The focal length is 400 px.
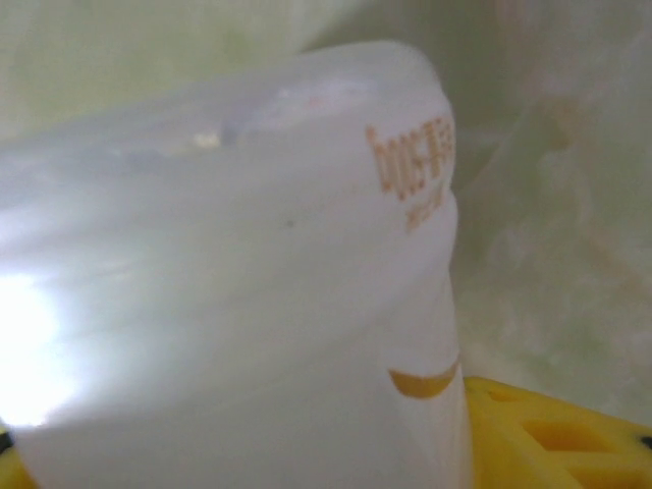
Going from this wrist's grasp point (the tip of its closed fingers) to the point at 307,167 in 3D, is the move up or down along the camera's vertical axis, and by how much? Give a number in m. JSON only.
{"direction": "up", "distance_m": 0.045}

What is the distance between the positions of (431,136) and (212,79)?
0.171ft

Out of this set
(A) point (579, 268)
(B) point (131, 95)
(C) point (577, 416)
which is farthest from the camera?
(A) point (579, 268)

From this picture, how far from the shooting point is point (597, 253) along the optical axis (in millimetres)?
115

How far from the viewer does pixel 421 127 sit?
0.09 m

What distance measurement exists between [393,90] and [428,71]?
12 millimetres

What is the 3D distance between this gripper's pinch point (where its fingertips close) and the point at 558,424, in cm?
4.7

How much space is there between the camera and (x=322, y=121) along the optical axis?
8.4 cm

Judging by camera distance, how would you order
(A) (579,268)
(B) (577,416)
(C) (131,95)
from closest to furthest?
1. (B) (577,416)
2. (C) (131,95)
3. (A) (579,268)

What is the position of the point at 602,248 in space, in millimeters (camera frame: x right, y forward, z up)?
(80, 115, -1)

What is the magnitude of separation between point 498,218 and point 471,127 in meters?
0.03

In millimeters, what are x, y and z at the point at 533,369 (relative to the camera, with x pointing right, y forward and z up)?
(66, 126, -40)

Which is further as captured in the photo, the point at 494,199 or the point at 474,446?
the point at 494,199

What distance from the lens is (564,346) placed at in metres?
0.12

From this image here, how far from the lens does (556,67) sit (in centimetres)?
9.8

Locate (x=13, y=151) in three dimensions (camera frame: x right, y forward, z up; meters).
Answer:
(-0.068, 0.086, 0.020)

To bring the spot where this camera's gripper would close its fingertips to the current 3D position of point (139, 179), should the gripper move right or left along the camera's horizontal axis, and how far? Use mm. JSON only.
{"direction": "left", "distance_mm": 38}

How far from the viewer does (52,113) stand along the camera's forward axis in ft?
0.29

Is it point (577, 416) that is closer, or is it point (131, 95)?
point (577, 416)

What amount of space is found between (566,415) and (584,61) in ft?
0.27

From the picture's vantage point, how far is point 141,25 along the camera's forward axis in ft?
0.28

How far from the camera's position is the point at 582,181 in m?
0.11

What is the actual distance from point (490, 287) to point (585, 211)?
33mm

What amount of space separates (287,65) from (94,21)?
1.65 inches

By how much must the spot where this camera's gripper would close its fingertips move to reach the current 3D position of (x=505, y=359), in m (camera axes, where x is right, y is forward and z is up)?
(0.055, 0.029, -0.006)

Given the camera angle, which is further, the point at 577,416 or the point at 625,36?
the point at 625,36

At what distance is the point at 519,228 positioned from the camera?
110 millimetres
